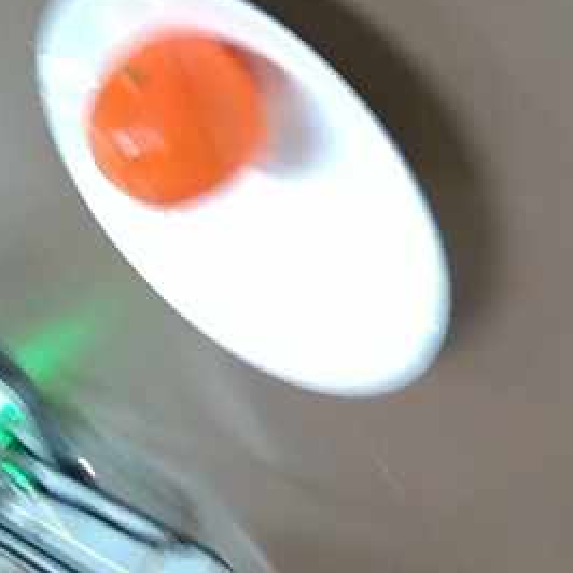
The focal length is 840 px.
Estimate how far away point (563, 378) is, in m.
0.381
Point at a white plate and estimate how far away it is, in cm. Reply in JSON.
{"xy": [311, 266], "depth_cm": 41.3}
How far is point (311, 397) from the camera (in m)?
0.517
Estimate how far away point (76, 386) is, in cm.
73.4
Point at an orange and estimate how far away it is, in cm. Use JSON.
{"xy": [177, 121], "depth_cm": 32.1}
